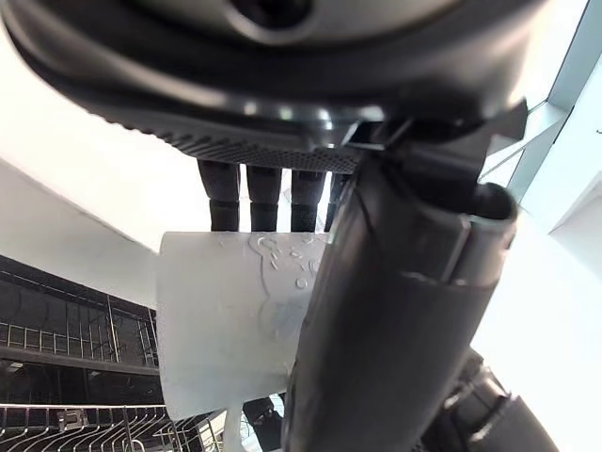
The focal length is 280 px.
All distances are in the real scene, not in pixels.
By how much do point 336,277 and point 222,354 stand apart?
61 millimetres

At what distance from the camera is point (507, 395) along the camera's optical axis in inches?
5.44

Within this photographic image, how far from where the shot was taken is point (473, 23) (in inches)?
1.60

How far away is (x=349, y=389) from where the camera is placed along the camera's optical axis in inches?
2.57

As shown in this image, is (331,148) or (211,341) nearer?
(331,148)

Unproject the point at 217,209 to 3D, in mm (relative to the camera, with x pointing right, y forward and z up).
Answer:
(-44, 130, 12)

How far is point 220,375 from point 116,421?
1.372 ft

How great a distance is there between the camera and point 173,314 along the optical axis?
0.331 feet

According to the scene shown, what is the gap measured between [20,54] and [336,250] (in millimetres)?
66

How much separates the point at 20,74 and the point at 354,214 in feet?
0.718

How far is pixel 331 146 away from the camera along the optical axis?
6.2 centimetres

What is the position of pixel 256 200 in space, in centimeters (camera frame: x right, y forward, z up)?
(-2.7, 13.2, 1.7)

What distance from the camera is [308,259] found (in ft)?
0.393

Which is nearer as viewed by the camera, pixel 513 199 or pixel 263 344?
pixel 513 199

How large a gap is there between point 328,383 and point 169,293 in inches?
2.68

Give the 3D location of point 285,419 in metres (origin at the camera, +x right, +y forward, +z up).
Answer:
(-0.009, 0.087, -0.056)

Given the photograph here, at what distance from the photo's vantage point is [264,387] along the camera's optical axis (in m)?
0.102

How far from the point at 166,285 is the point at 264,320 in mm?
38

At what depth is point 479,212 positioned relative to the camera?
56mm

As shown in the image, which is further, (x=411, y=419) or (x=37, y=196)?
(x=37, y=196)

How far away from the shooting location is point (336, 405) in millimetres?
68
